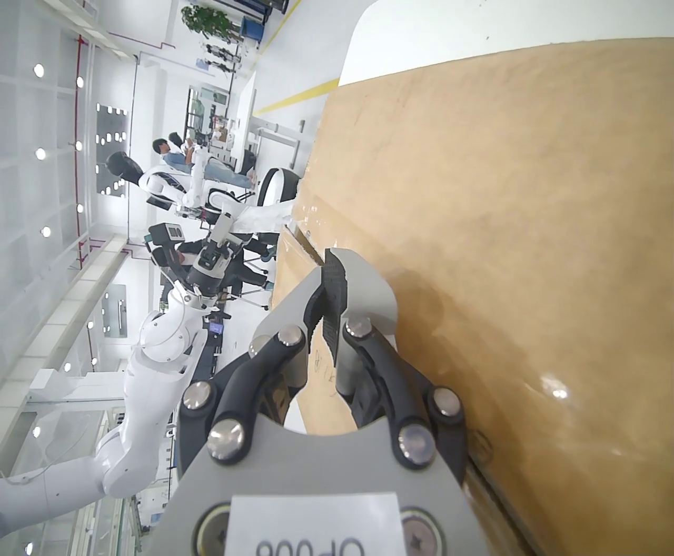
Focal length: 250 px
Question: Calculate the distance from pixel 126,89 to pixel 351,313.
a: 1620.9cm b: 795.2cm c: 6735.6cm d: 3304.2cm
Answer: b: 795.2cm

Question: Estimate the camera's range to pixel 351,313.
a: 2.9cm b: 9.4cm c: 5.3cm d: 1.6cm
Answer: b: 9.4cm

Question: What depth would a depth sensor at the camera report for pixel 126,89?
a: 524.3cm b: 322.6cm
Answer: a: 524.3cm

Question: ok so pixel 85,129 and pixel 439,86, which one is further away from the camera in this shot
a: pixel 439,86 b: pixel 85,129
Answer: b: pixel 85,129

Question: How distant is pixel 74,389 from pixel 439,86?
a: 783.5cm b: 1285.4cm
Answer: a: 783.5cm

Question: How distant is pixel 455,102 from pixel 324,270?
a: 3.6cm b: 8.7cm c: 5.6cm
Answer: b: 8.7cm

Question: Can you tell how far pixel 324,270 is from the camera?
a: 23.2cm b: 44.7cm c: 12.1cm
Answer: c: 12.1cm

